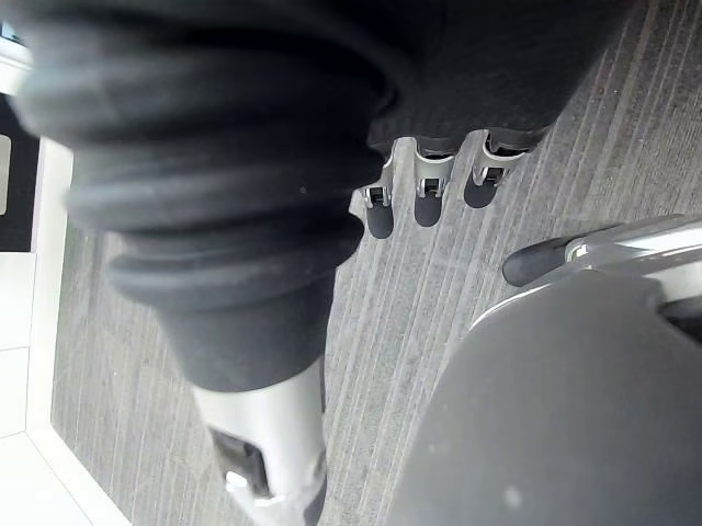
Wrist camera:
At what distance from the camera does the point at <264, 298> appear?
Depth: 2.5 in.

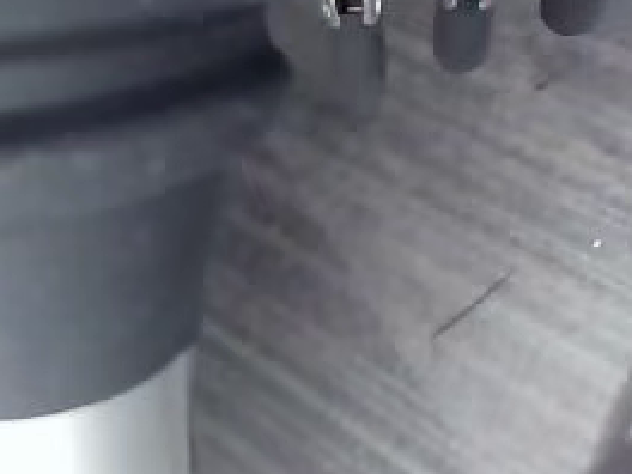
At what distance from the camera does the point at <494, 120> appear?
Depth: 22.9 in.

